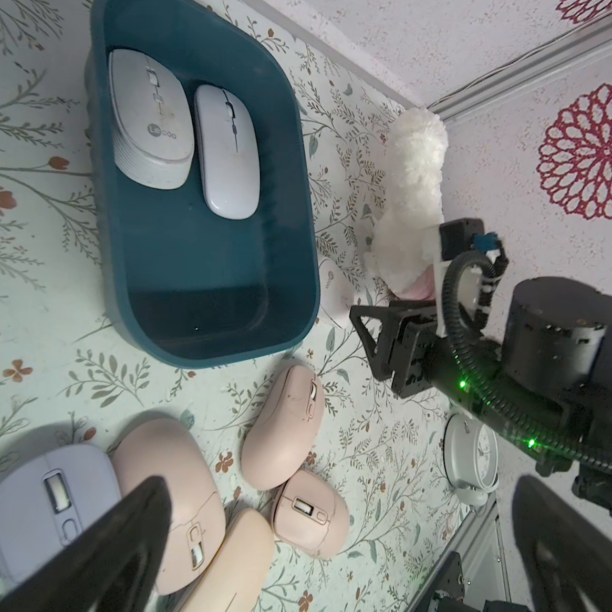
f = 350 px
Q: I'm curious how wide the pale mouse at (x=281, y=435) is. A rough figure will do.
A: 2 inches
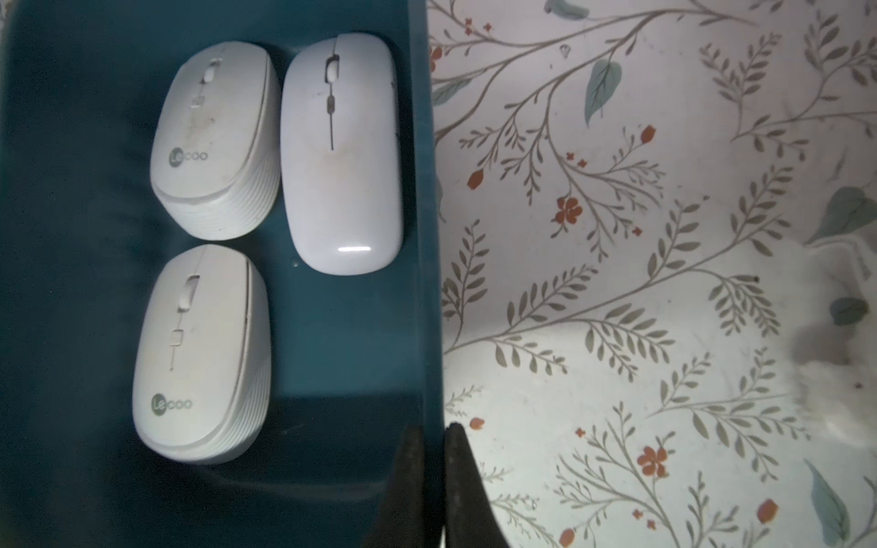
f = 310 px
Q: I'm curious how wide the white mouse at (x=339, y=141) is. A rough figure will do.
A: 2 inches
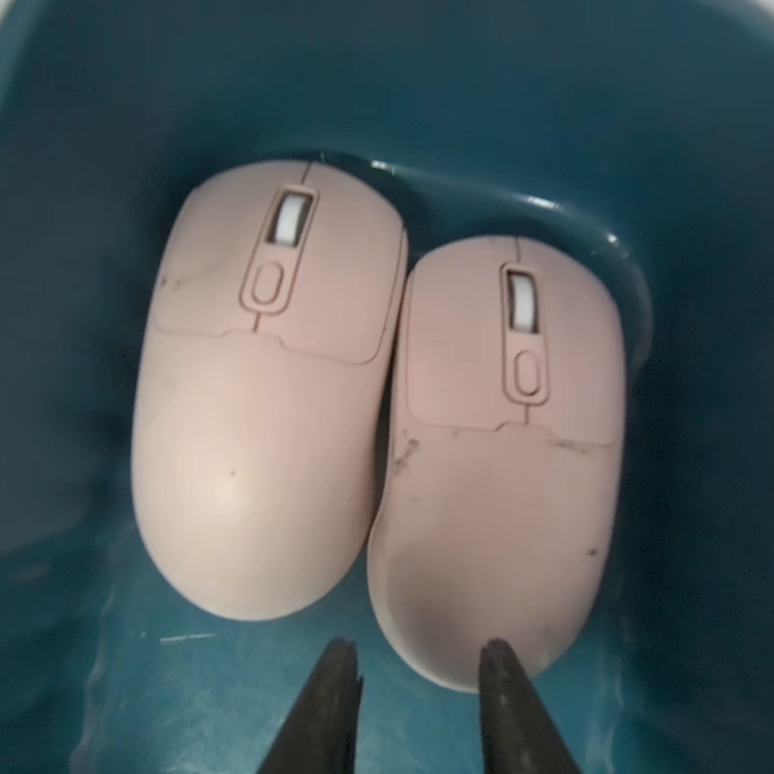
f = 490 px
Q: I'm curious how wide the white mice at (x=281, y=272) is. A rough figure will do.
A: 2 inches
